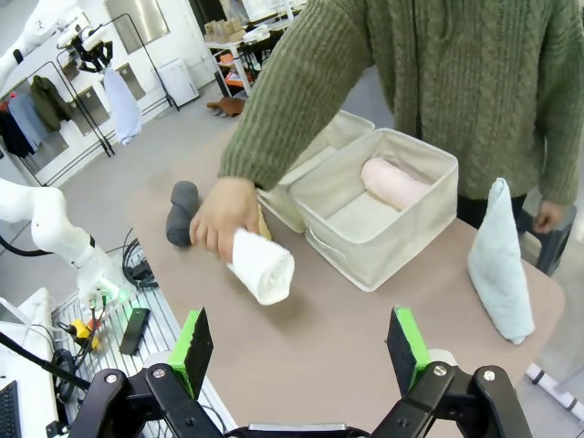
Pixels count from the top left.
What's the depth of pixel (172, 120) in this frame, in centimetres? Roughly 380.2 cm.
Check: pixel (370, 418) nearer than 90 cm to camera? Yes.
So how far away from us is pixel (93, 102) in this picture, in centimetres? 352.5 cm or so.
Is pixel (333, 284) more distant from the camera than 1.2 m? No.
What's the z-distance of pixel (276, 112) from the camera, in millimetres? Close to 521 mm.
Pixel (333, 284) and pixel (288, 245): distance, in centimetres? 15.1 cm or so.
